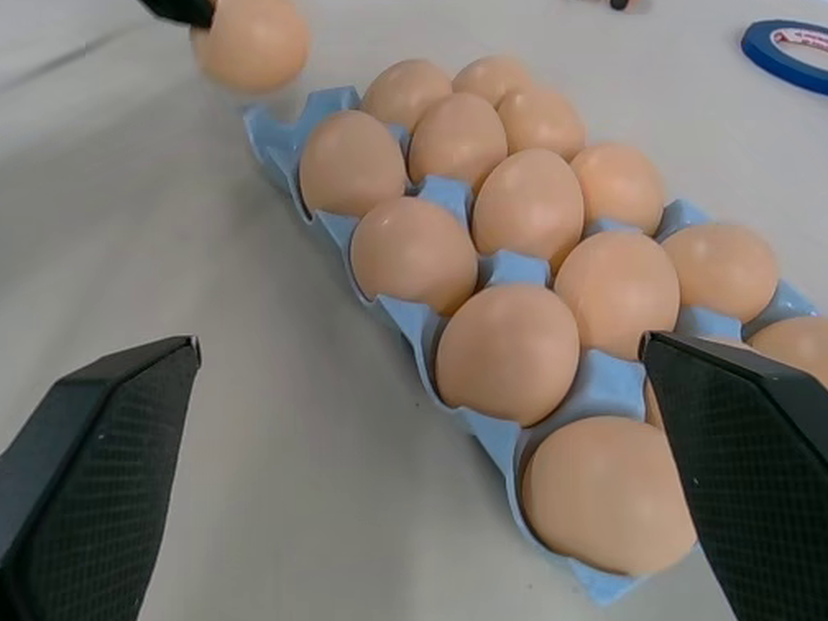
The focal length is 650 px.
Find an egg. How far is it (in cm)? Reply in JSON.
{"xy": [508, 349], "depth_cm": 18.5}
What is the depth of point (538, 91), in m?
0.285
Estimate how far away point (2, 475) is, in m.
0.062
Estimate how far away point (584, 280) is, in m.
0.209
